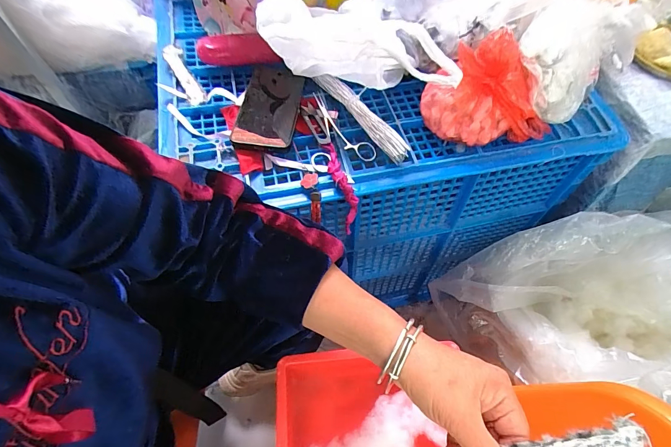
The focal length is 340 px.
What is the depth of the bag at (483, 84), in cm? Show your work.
Endpoints: (425, 125), (548, 126)
Real span ≈ 16.0 cm
Span in the image = sqrt((548 - 425)^2 + (126 - 125)^2) = 123 px
Depth = focal length * real span / span in the image = 340 * 16.0 / 123 = 44.2 cm
